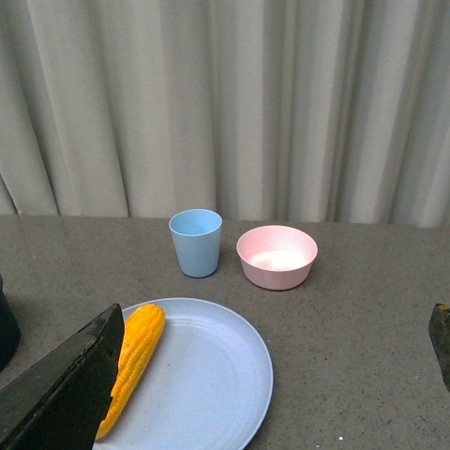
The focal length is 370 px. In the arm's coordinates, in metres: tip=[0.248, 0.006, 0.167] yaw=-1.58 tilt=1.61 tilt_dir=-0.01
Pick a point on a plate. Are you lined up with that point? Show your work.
Plate: at (210, 375)
Where the gripper would land if it went straight down: below the picture
Offset right in the picture ≈ -0.046 m
Offset up in the picture ≈ 0.211 m
Picture right, in the arm's axes = (cos(yaw), sin(yaw)) = (cos(-1.58), sin(-1.58)) = (-0.009, -1.000)
Picture up, in the arm's axes = (-sin(yaw), cos(yaw)) = (1.000, -0.009)
Move = offset right · picture right + offset up · picture up = -0.046 · (-0.009, -1.000) + 0.211 · (1.000, -0.009) = (0.211, 0.044) m
Target = tip + move = (0.248, 0.006) + (0.211, 0.044) = (0.459, 0.050) m
Distance to move = √(0.211² + 0.044²) = 0.216 m
Lined up (within 0.02 m)? 0.216 ≥ 0.02, so no
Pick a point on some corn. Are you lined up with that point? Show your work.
Corn: at (132, 361)
Where the gripper would land if it went straight down: below the picture
Offset right in the picture ≈ -0.123 m
Offset up in the picture ≈ 0.197 m
Picture right, in the arm's axes = (cos(yaw), sin(yaw)) = (cos(-1.58), sin(-1.58)) = (-0.009, -1.000)
Picture up, in the arm's axes = (-sin(yaw), cos(yaw)) = (1.000, -0.009)
Move = offset right · picture right + offset up · picture up = -0.123 · (-0.009, -1.000) + 0.197 · (1.000, -0.009) = (0.198, 0.121) m
Target = tip + move = (0.248, 0.006) + (0.198, 0.121) = (0.446, 0.127) m
Distance to move = √(0.198² + 0.121²) = 0.232 m
Lined up (within 0.02 m)? 0.232 ≥ 0.02, so no
